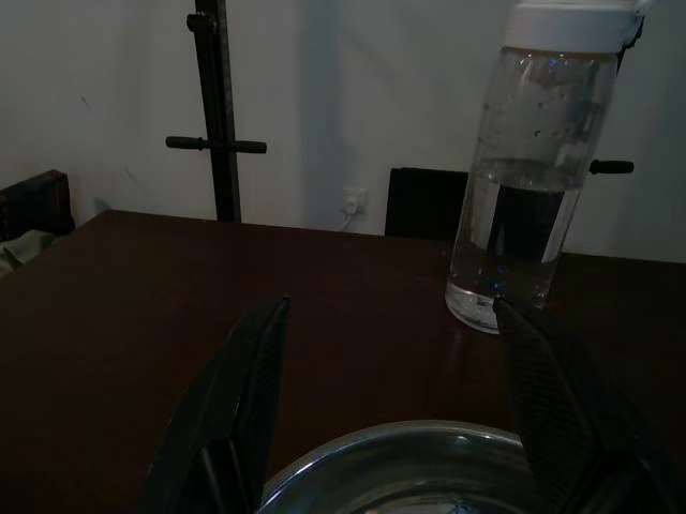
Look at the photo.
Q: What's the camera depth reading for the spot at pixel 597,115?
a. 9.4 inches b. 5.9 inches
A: a. 9.4 inches
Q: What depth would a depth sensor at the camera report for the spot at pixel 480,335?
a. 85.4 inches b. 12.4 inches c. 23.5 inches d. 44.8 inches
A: b. 12.4 inches
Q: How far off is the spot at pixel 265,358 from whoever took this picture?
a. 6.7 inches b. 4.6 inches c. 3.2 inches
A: c. 3.2 inches
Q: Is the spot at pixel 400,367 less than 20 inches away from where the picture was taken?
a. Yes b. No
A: a. Yes
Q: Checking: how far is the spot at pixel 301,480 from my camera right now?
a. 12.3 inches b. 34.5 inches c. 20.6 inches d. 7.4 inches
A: d. 7.4 inches
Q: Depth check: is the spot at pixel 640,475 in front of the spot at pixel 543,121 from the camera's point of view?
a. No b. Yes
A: b. Yes
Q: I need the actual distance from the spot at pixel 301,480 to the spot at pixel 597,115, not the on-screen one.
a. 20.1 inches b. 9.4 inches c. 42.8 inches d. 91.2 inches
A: b. 9.4 inches
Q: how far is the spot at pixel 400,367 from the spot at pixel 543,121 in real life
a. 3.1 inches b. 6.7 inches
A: b. 6.7 inches
